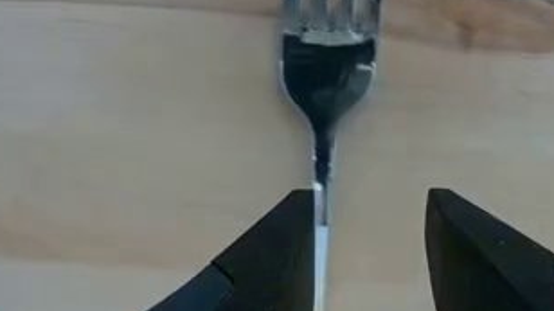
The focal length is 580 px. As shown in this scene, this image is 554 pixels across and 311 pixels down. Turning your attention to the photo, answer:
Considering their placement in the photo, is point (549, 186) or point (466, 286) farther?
point (549, 186)

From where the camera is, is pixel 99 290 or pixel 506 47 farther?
pixel 99 290

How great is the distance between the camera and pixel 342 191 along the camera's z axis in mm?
172

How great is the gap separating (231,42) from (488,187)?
0.09 meters

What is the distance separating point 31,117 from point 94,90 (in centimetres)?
2.0

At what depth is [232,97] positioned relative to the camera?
6.43 inches

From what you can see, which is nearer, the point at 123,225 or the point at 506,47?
the point at 506,47

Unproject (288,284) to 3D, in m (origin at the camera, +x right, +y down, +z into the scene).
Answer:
(0.002, 0.015, 0.071)

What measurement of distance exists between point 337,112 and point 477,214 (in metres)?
0.07

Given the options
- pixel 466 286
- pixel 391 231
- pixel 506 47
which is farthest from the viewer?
pixel 391 231

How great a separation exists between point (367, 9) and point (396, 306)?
0.308 feet

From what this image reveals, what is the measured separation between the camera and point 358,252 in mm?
179

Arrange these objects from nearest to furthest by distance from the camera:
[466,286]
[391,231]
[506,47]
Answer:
[466,286], [506,47], [391,231]

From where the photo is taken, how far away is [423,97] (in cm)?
16.1

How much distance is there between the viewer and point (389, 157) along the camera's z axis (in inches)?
6.61

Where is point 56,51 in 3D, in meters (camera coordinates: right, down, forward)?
(-0.059, -0.028, 0.160)

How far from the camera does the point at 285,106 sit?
0.16m

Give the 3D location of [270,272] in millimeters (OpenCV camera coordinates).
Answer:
(-1, 14, 73)

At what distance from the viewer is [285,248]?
0.08 meters

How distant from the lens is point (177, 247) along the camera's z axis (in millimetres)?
180

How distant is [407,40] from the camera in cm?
15.5

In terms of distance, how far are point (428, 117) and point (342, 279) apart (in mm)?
58

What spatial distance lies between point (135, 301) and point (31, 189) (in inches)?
1.82
